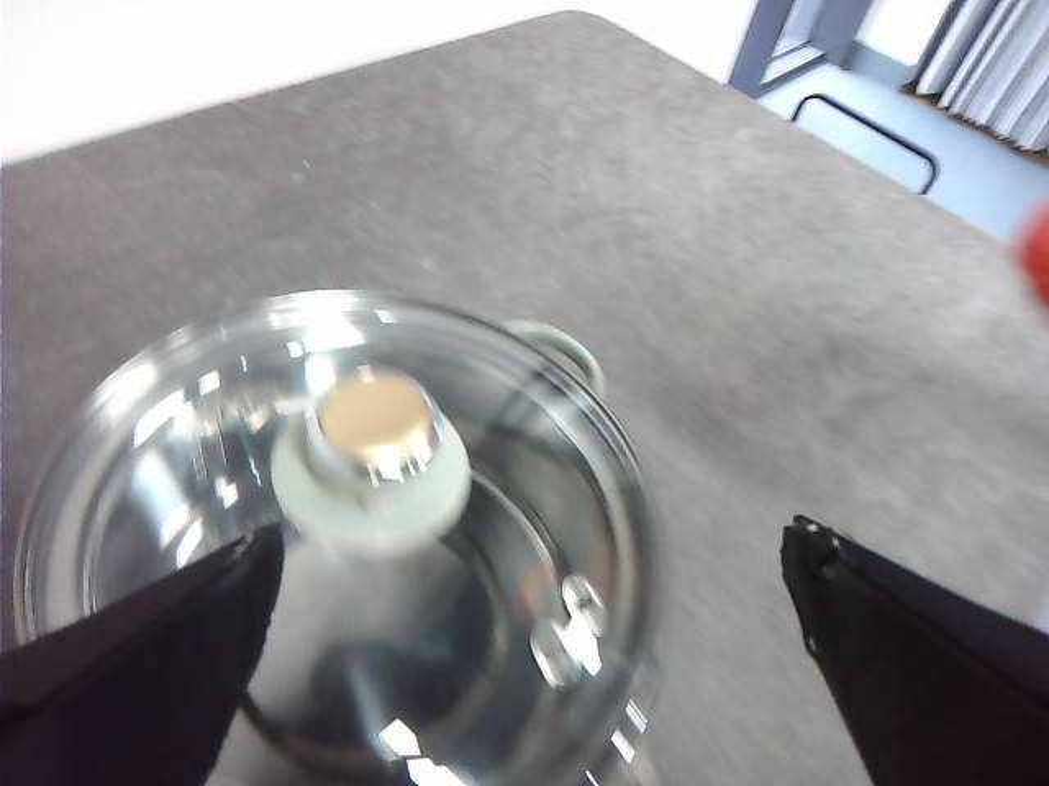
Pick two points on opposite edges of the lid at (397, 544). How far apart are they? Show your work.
Real size: about 25.0 cm
Edge pixels: (84, 405), (640, 652)
Size in pixels = sqrt((640 - 84)^2 + (652 - 405)^2) = 608 px
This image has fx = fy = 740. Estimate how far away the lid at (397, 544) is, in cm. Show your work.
Distance from the camera = focal length * real size / size in pixels = 740 * 25.0 / 608 = 30.4 cm
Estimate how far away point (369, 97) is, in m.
0.78
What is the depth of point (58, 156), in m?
0.63
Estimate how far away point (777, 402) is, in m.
0.58
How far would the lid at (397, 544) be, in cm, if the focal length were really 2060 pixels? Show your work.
Distance from the camera = focal length * real size / size in pixels = 2060 * 25.0 / 608 = 84.7 cm
